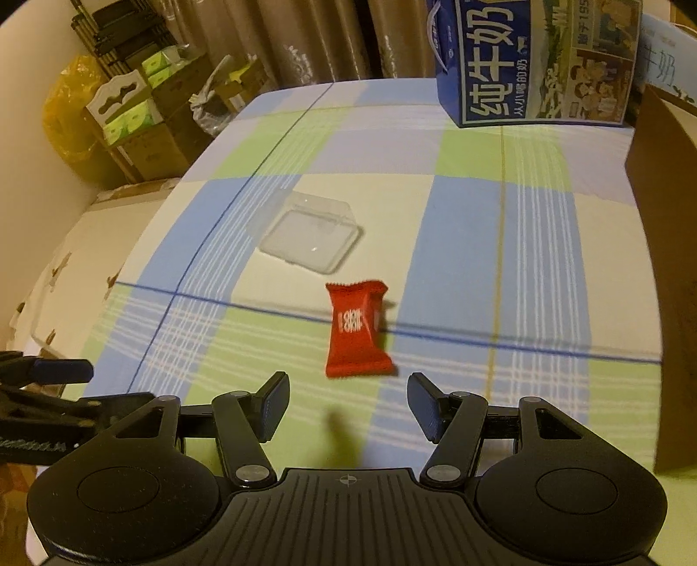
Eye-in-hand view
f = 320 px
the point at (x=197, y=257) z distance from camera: 12.4 inches
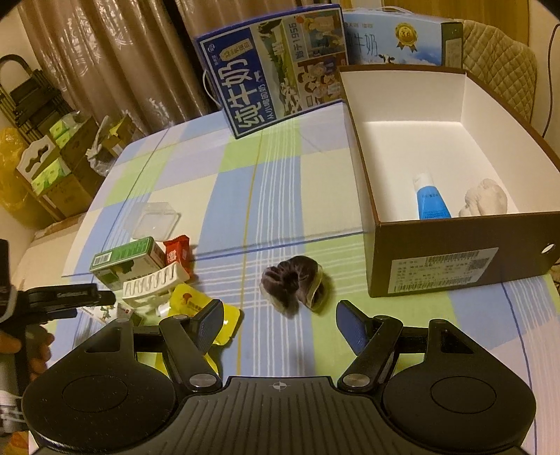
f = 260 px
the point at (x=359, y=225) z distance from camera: 12.2 inches
